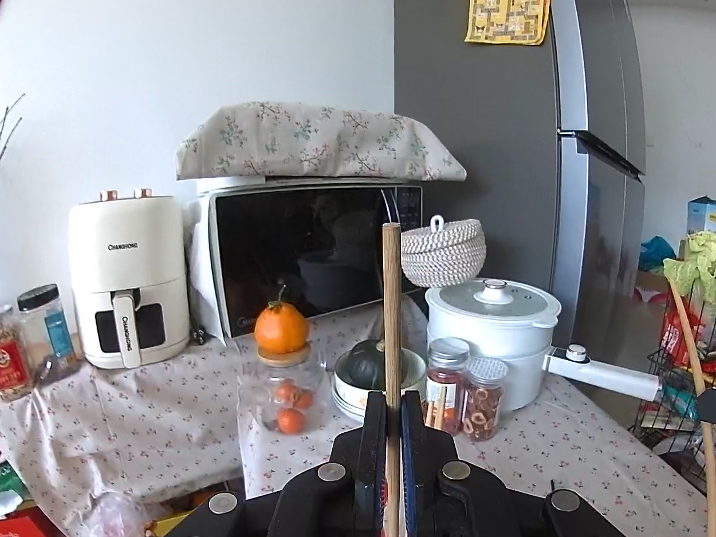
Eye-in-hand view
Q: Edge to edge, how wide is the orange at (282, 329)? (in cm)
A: 8.4
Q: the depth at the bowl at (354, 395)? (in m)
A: 0.525
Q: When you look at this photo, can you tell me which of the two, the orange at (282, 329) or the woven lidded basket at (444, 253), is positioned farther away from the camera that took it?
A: woven lidded basket
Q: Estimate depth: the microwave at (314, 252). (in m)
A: 0.632
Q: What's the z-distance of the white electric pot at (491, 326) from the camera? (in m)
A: 0.503
